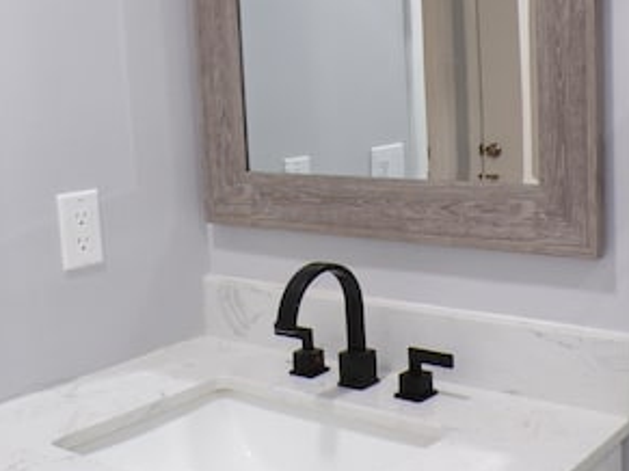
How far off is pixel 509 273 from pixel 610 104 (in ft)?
0.96

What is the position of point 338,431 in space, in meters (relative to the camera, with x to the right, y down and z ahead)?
(0.04, 0.28, 1.34)

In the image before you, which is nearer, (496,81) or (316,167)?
(496,81)

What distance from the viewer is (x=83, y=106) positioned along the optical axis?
4.90 feet

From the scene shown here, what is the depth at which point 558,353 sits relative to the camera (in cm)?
126

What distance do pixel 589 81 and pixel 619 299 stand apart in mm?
303

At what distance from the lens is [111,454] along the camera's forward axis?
138 cm

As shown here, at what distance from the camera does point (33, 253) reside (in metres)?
1.46

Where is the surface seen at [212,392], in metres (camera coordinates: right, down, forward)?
(-0.16, 0.25, 1.51)

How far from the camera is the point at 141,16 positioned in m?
1.56

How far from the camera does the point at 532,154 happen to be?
4.03 ft

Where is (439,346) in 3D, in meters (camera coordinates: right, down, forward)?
(0.19, 0.17, 1.39)

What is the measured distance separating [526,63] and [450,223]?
268 mm

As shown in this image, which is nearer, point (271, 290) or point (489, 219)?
point (489, 219)

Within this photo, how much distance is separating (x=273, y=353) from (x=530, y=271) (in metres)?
0.51

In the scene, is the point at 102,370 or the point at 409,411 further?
the point at 102,370

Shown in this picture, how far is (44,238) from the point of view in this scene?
147 centimetres

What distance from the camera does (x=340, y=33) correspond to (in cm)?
145

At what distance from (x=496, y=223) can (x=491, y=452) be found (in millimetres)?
325

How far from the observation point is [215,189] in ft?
5.42

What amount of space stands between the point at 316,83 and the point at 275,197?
21 cm
